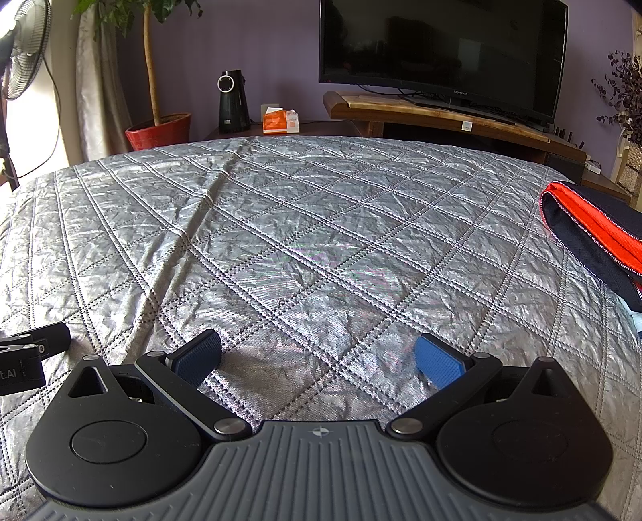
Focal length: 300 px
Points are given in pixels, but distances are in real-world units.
| distance the spot at column 529, row 382 to the spot at column 342, row 356 | 8.7 cm. |
| 3D distance between the spot at column 356, row 332 and the spot at column 259, row 248 | 9.2 cm. |
| range the spot at column 192, row 313 to the spot at column 295, row 339 | 5.9 cm. |
| estimated depth of the spot at column 529, row 382 | 6.1 cm. |
| estimated depth of the spot at column 295, row 339 | 14.1 cm. |
